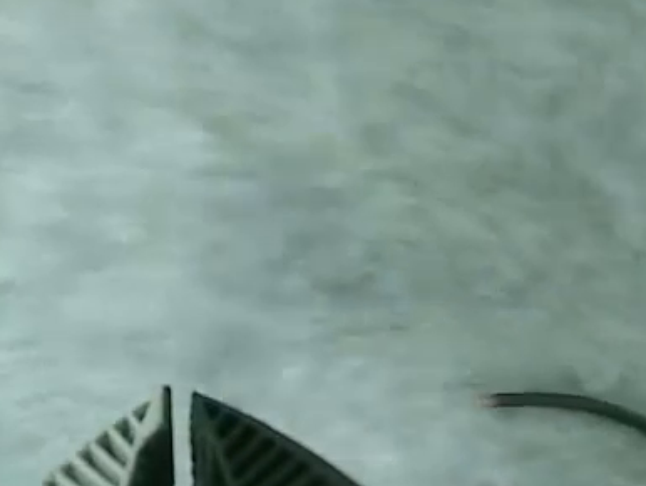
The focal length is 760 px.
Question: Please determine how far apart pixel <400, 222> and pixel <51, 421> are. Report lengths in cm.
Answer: 9.7

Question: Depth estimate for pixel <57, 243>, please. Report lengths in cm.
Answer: 17.5

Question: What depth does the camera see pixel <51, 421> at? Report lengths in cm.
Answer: 17.7

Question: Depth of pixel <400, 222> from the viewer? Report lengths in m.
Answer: 0.182

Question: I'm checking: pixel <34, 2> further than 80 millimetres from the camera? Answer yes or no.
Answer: Yes.

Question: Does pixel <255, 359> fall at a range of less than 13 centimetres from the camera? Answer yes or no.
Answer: No.

